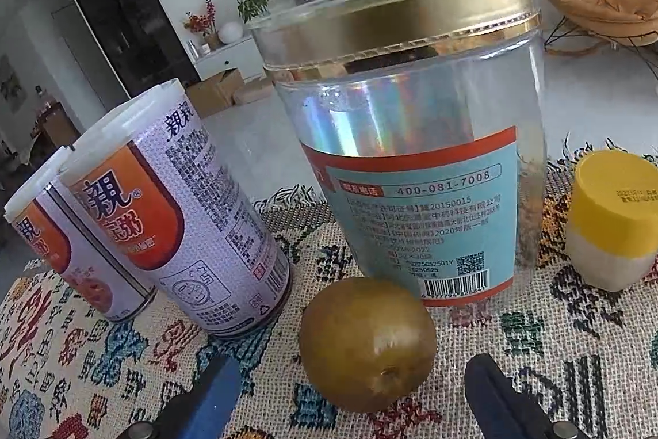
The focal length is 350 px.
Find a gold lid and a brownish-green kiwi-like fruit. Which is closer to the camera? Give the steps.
Gold lid: pixel (402, 22), depth ≈ 6.2 cm
Brownish-green kiwi-like fruit: pixel (367, 344), depth ≈ 10.4 cm
Compare the depths: 6.2 < 10.4
Closer to the camera: gold lid
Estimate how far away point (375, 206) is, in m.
0.100
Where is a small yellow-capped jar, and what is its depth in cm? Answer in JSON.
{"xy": [619, 220], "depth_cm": 9.9}
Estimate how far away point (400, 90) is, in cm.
7.5
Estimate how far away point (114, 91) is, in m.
2.830
